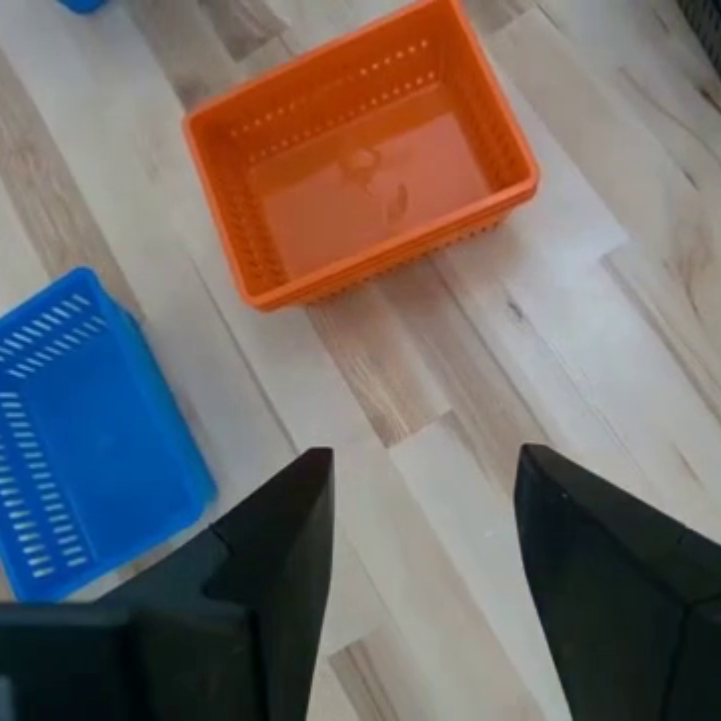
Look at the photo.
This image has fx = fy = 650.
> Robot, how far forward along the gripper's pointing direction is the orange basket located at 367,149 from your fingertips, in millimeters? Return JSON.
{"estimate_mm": 312}
